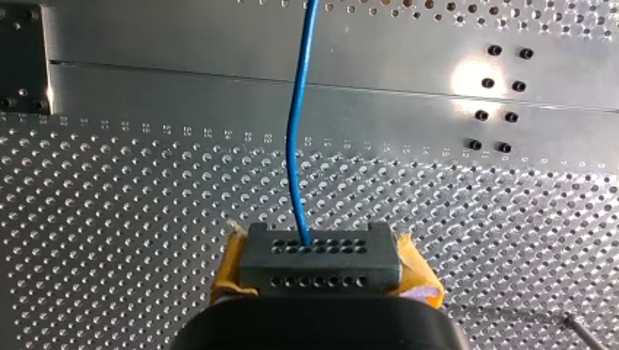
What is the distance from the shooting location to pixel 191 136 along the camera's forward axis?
0.437 meters

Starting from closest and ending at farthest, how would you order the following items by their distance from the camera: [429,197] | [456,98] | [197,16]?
1. [197,16]
2. [456,98]
3. [429,197]

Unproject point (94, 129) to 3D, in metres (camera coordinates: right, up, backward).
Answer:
(-0.214, 0.057, -0.434)

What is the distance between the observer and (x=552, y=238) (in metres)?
0.473

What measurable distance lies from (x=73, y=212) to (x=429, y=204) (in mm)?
373

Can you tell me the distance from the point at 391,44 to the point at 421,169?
0.127m

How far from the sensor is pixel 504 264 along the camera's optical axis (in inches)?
19.01

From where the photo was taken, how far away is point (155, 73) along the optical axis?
41.8cm

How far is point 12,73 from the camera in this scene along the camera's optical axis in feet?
1.358

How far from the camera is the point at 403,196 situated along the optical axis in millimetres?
458

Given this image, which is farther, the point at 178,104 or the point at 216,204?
the point at 216,204

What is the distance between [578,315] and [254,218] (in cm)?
38.5

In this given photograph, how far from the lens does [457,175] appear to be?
1.482 feet

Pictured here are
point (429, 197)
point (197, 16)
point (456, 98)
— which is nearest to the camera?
point (197, 16)

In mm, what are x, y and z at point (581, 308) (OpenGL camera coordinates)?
(307, -138, -501)

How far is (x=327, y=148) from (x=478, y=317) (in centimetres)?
26.3

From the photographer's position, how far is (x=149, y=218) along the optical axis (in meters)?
0.463

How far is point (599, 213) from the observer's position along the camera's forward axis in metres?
0.465

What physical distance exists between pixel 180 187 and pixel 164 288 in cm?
12.1

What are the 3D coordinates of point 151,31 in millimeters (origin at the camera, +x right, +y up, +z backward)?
(-148, 144, -407)

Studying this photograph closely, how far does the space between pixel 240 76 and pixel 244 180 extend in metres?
0.104

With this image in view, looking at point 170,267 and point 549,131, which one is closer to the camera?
point 549,131

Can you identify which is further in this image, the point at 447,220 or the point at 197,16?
the point at 447,220
